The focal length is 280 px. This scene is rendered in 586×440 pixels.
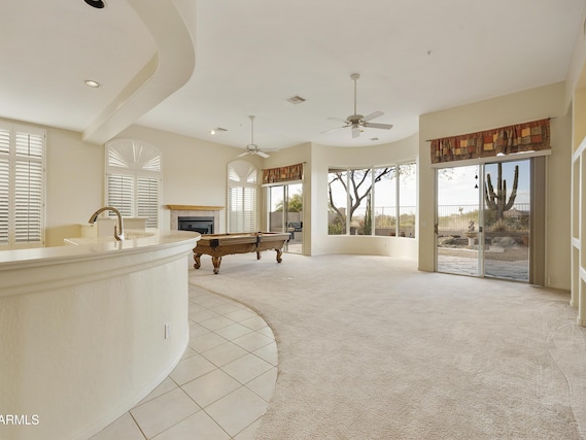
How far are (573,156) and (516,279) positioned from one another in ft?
7.34

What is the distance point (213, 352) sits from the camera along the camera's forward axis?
2424mm

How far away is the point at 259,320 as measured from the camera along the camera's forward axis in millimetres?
3161

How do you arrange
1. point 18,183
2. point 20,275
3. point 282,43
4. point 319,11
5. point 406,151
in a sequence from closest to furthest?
point 20,275, point 319,11, point 282,43, point 18,183, point 406,151

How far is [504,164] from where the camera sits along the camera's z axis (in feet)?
16.2

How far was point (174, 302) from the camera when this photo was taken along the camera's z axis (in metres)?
2.20

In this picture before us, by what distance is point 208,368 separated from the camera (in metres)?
2.18

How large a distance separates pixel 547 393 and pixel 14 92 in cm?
716

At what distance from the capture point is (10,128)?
17.8ft

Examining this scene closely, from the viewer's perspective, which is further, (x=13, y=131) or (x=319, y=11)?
(x=13, y=131)

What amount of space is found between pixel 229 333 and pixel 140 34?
336 centimetres

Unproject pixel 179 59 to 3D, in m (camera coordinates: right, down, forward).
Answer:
(-1.13, -1.61, 2.82)

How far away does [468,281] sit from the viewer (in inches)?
192

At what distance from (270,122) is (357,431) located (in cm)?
596

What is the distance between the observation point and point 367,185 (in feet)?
28.1

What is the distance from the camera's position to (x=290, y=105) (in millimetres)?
5398

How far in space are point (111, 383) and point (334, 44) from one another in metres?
3.93

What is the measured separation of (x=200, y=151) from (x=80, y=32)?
4.89 metres

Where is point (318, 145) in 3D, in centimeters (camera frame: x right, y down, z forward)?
(76, -217, 824)

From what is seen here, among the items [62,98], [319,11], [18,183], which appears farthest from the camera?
[18,183]

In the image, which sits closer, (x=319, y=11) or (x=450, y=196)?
(x=319, y=11)

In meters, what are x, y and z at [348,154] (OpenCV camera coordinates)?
(1.70, -2.01, 8.57)

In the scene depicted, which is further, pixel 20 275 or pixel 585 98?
pixel 585 98
